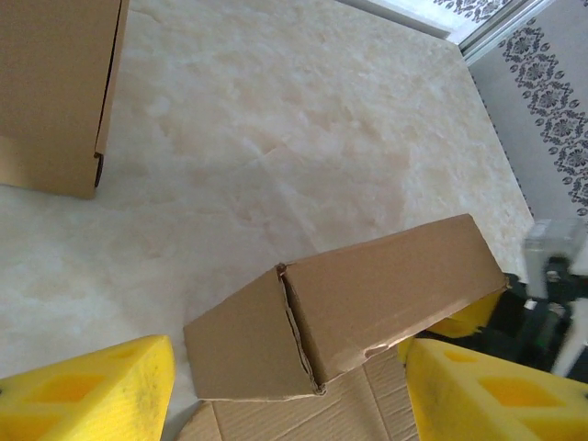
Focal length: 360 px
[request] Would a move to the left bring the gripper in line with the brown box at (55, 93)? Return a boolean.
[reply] True
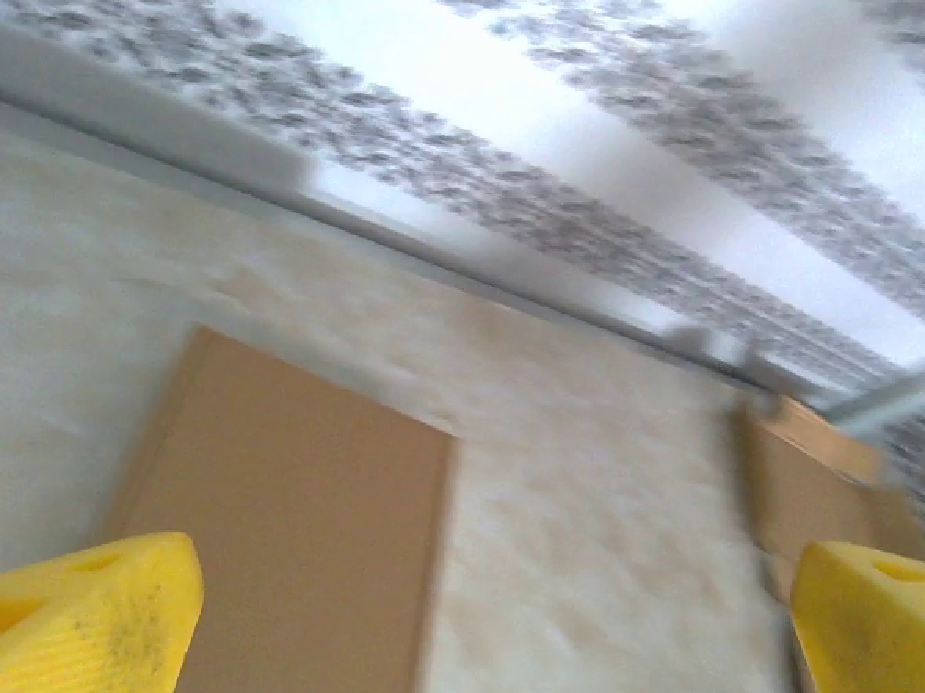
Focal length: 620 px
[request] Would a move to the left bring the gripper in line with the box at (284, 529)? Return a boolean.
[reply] True
